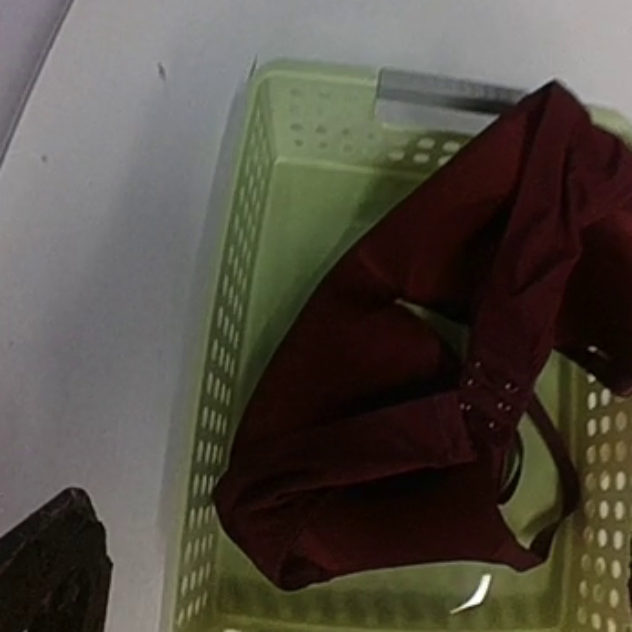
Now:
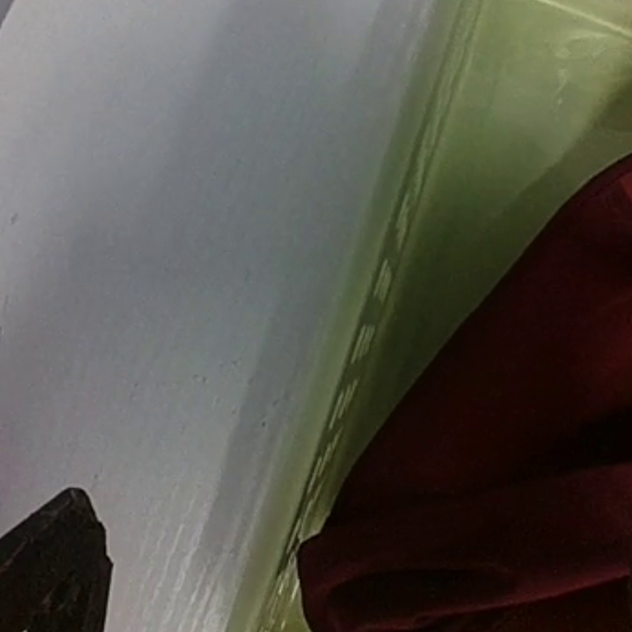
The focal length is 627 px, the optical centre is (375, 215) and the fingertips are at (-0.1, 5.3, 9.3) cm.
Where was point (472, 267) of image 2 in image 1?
[284, 321]
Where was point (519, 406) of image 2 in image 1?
[319, 383]
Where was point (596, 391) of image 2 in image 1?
[369, 374]
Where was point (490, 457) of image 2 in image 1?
[307, 411]
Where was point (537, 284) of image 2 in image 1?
[317, 316]
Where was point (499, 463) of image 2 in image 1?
[313, 413]
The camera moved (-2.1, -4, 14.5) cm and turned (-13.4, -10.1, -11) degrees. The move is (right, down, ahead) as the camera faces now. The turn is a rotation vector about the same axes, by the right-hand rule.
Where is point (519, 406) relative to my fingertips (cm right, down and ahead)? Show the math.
Match in image 1: (319, 383)
Lens distortion: small
Corrected for the turn = (319, 383) rotated by (13.4, 10.1, 11) degrees = (414, 230)
Disparity in y = 230 - 406 = -176 px
Pixels from centre = 230 - 215 = 15 px
Depth = (focal length × move down - pixels from centre × move ahead) / disparity = (627 × (-4) - 15 × 14.5) / (-176) = (-2508 - 217.5) / (-176) = -2725.5 / (-176) = 15.5 cm
Right of the camera ≈ 3.8 cm
Down from the camera ≈ 5.0 cm
Offset = (right, down, depth) - fingertips = (3.8, 5.0, 15.5) - (-0.1, 5.3, 9.3) = (3.9, -0.3, 6.2) cm
Between the fingers? no
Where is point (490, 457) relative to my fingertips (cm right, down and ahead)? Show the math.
Match in image 1: (307, 411)
Lens distortion: large, but it has little effect on this depth
Corrected for the turn = (307, 411) rotated by (13.4, 10.1, 11) degrees = (397, 253)
Disparity in y = 253 - 457 = -204 px
Pixels from centre = 253 - 215 = 38 px
Depth = (focal length × move down - pixels from centre × move ahead) / disparity = (627 × (-4) - 38 × 14.5) / (-204) = (-2508 - 551) / (-204) = -3059 / (-204) = 15.0 cm
Right of the camera ≈ 2.9 cm
Down from the camera ≈ 6.2 cm
Offset = (right, down, depth) - fingertips = (2.9, 6.2, 15.0) - (-0.1, 5.3, 9.3) = (3.0, 0.9, 5.7) cm
Between the fingers? no
